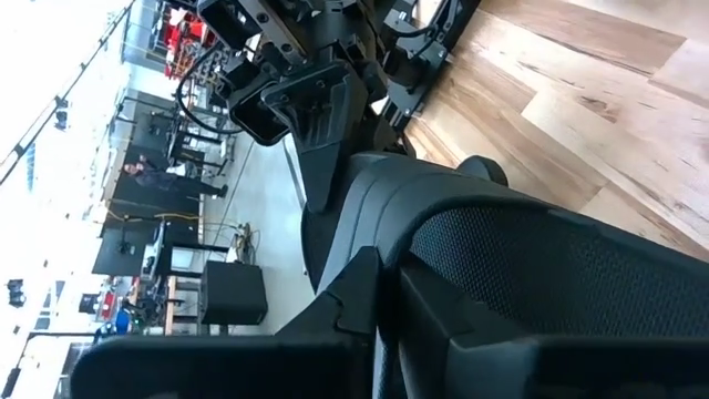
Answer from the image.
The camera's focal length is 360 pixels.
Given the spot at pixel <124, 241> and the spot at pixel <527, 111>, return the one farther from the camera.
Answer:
the spot at pixel <124, 241>
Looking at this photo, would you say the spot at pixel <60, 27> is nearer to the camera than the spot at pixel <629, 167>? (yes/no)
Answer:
no
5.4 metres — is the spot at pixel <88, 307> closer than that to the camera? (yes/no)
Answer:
yes
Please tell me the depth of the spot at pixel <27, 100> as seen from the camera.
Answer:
~4.09 metres
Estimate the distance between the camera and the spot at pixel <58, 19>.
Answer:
~4.40 metres
